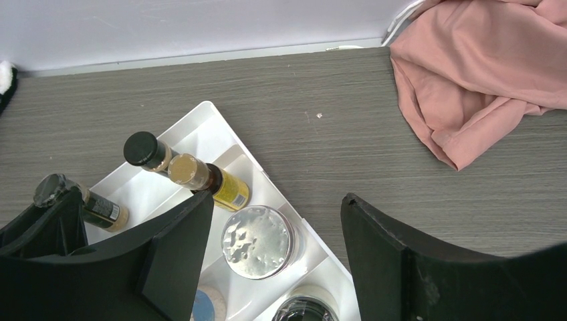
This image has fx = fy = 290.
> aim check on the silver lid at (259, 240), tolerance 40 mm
No
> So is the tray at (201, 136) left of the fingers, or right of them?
left
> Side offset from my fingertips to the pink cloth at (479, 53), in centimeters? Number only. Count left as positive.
-22.8
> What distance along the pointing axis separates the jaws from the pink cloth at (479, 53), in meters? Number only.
0.221
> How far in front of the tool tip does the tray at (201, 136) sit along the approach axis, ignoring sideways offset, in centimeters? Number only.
22.4
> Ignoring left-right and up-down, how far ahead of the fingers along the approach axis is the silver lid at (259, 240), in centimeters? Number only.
1.7
